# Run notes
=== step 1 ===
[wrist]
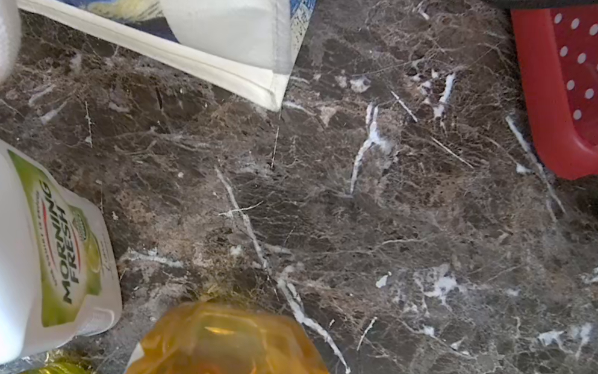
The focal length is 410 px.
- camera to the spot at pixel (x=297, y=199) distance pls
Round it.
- It's about 32 centimeters away.
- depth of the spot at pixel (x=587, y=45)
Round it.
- Close to 33 centimeters.
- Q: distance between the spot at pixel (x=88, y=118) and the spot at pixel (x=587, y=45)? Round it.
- My estimate is 35 centimeters.
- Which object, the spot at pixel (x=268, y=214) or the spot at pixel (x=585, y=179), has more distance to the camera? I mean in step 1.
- The spot at pixel (x=585, y=179), it's more distant.
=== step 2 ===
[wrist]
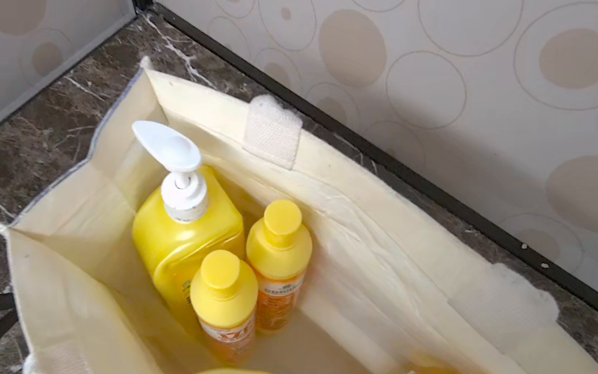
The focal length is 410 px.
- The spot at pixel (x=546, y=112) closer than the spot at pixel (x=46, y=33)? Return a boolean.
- true
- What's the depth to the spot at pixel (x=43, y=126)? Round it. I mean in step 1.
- 28 centimeters from the camera.
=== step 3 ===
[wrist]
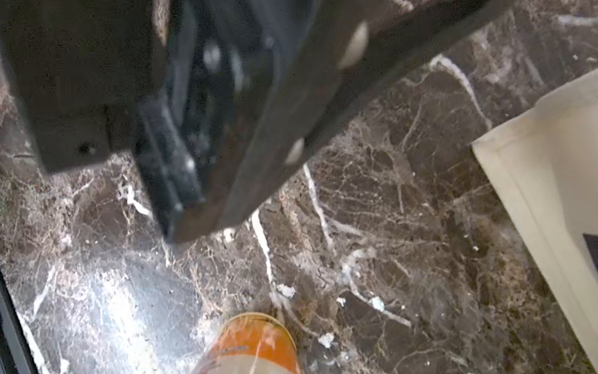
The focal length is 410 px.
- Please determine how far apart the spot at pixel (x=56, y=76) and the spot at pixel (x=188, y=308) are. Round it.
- Around 23 centimeters.
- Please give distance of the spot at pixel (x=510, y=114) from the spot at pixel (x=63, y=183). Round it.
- They're about 31 centimeters apart.
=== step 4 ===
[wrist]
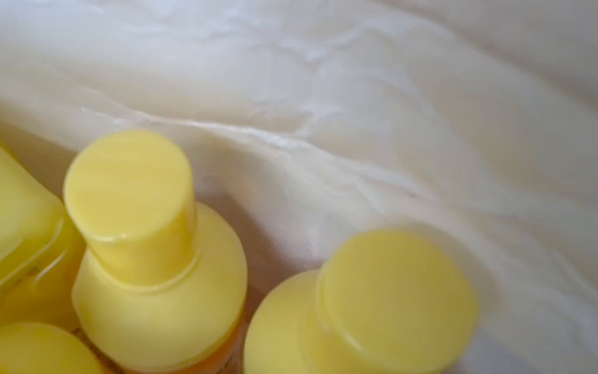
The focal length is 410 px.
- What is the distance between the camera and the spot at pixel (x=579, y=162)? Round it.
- Looks like 7 centimeters.
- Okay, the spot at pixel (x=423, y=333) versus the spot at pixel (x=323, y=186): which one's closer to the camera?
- That would be the spot at pixel (x=423, y=333).
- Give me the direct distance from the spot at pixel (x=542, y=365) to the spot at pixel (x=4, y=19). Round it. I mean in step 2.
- I'd say 77 centimeters.
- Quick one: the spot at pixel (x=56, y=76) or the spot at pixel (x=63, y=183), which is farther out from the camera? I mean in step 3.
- The spot at pixel (x=63, y=183) is further away.
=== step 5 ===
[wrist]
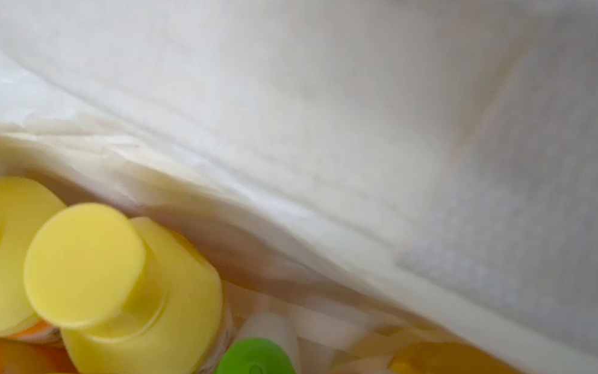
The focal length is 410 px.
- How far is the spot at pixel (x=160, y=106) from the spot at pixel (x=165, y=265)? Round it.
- approx 6 centimeters
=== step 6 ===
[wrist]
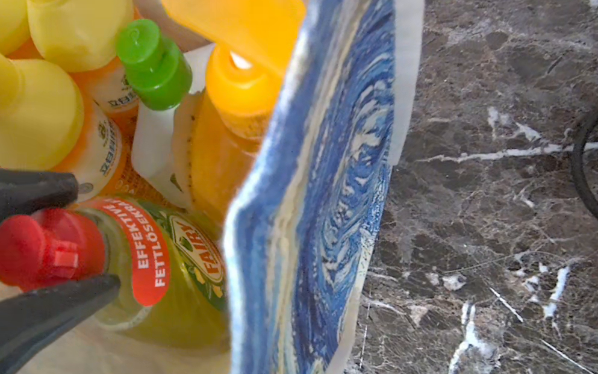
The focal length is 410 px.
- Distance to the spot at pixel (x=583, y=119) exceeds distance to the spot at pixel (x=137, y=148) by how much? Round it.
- The spot at pixel (x=583, y=119) is 17 centimeters farther back.
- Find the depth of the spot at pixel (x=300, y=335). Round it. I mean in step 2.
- It's about 48 centimeters away.
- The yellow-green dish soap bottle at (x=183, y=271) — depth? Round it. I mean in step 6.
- About 17 centimeters.
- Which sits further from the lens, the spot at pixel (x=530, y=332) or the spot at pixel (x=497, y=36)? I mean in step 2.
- The spot at pixel (x=497, y=36) sits farther back.
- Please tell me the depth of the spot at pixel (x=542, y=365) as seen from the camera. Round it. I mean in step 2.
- It's 22 centimeters away.
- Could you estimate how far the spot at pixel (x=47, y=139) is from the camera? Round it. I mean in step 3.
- Looks like 6 centimeters.
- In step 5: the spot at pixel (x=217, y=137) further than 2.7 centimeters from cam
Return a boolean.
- true
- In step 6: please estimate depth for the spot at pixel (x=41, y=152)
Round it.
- The camera is 17 centimeters from the spot at pixel (x=41, y=152).
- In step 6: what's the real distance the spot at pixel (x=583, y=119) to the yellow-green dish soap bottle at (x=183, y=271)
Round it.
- Roughly 35 centimeters in a straight line.
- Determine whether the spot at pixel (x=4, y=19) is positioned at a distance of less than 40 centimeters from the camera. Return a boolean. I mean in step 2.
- false
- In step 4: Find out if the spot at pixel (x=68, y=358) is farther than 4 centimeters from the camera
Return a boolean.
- true
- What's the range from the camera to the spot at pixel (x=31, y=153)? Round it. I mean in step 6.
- It's 17 centimeters away.
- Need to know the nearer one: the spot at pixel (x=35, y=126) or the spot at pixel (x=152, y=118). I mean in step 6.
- Looks like the spot at pixel (x=35, y=126).
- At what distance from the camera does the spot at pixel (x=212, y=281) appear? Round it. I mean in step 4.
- Approximately 10 centimeters.
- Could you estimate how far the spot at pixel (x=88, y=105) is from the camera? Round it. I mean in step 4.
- 10 centimeters from the camera.
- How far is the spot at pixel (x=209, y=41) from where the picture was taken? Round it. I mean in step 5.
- Close to 6 centimeters.
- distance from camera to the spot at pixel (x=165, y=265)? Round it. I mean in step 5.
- I'd say 11 centimeters.
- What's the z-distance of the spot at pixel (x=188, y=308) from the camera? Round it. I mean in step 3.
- It's roughly 26 centimeters from the lens.
